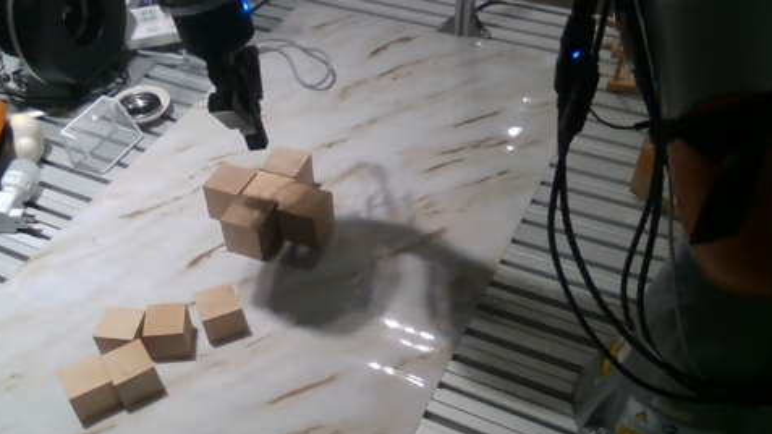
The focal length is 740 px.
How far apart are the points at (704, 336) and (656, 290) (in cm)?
6.1
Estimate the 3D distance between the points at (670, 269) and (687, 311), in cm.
4.3
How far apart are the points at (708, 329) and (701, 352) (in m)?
0.021
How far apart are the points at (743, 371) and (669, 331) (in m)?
0.069
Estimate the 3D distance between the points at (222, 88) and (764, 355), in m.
0.564
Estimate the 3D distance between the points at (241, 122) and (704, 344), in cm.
49.8
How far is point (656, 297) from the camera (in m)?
0.693
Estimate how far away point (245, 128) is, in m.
0.815
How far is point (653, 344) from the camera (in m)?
0.687
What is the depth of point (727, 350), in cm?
65.3
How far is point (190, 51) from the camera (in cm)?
74.5
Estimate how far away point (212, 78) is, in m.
0.752
